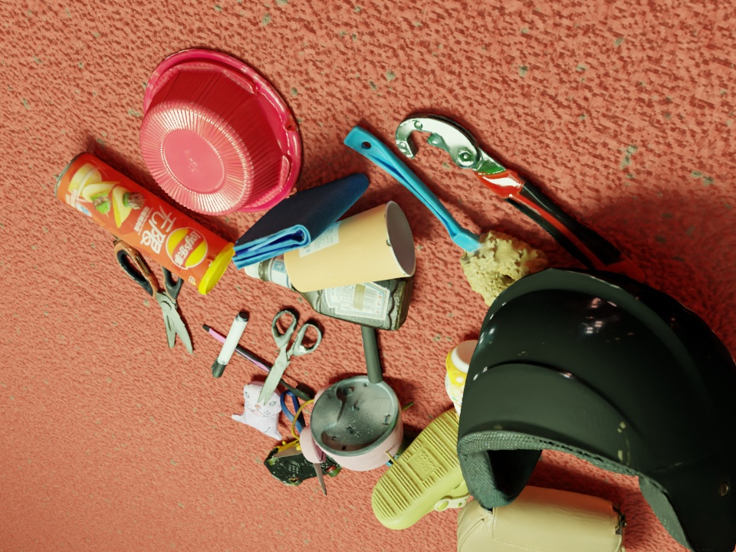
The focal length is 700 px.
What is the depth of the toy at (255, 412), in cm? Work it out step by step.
Opposite edges: (232, 414), (282, 438)
Physical size parallel to the image plane ~ 8.1 cm
Size in pixels = sqrt((282 - 232)**2 + (438 - 414)**2) = 55 px
Distance = focal length * physical size / size in pixels = 700 * 8.1 / 55 = 103.1 cm
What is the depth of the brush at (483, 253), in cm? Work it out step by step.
Opposite edges: (357, 126), (506, 288)
Physical size parallel to the image plane ~ 21.8 cm
Size in pixels = sqrt((506 - 357)**2 + (288 - 126)**2) = 220 px
Distance = focal length * physical size / size in pixels = 700 * 21.8 / 220 = 69.4 cm
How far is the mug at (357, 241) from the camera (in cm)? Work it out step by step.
Opposite edges: (283, 257), (413, 238)
Physical size parallel to the image plane ~ 13.6 cm
Size in pixels = sqrt((413 - 283)**2 + (257 - 238)**2) = 131 px
Distance = focal length * physical size / size in pixels = 700 * 13.6 / 131 = 72.7 cm
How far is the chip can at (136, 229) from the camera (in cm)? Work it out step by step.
Opposite edges: (66, 168), (224, 273)
Physical size parallel to the image plane ~ 23.0 cm
Size in pixels = sqrt((224 - 66)**2 + (273 - 168)**2) = 190 px
Distance = focal length * physical size / size in pixels = 700 * 23.0 / 190 = 84.7 cm
